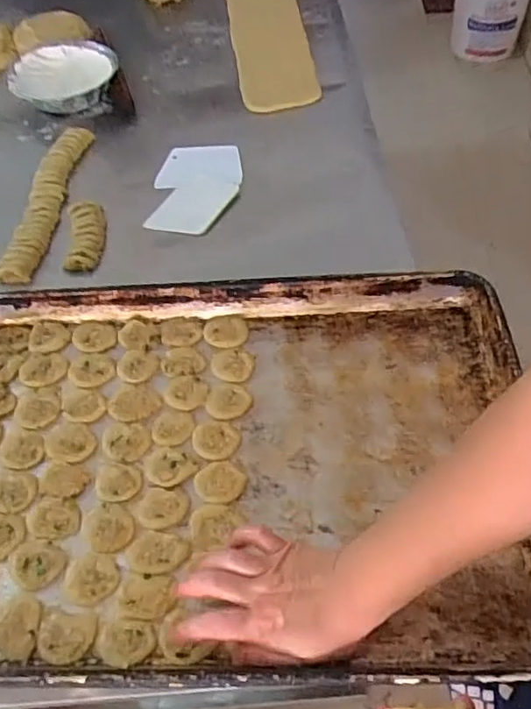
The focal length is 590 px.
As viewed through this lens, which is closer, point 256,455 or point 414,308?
point 256,455

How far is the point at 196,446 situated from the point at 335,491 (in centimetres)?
14.1

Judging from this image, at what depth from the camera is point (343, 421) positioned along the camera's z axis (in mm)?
594

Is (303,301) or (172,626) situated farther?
(303,301)

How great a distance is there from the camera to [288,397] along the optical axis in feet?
2.013

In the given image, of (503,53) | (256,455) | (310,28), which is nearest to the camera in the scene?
(256,455)

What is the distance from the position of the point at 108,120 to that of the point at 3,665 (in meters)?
0.738

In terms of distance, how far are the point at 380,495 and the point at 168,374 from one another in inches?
9.80

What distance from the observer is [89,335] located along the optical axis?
0.659 meters

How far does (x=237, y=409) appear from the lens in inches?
23.88

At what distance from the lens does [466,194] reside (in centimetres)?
171.0

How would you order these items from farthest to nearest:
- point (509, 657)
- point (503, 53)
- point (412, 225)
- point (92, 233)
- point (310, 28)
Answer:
point (503, 53)
point (412, 225)
point (310, 28)
point (92, 233)
point (509, 657)

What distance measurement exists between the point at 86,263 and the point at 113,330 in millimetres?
135

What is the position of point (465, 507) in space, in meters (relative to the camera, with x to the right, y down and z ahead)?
(0.131, 0.100, 0.387)

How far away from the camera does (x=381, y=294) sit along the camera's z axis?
25.97 inches

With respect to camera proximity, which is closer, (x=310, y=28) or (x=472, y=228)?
(x=310, y=28)

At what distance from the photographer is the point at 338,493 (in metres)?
0.549

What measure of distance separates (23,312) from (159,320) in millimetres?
152

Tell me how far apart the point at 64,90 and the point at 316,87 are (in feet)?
1.253

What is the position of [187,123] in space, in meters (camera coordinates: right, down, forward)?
(-0.119, -0.353, 0.911)

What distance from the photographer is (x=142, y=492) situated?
563 millimetres

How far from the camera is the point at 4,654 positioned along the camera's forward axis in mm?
473

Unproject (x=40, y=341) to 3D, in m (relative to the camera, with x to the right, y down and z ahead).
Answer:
(-0.248, -0.014, 0.656)
